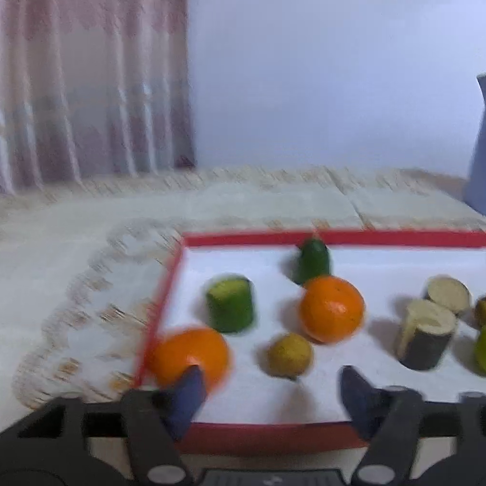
What's the camera's distance to the small yellow-brown round fruit located at (291, 354)?

roughly 191 mm

Give your best guess for how wide the small yellow-brown round fruit located at (291, 354) is.

roughly 25 mm

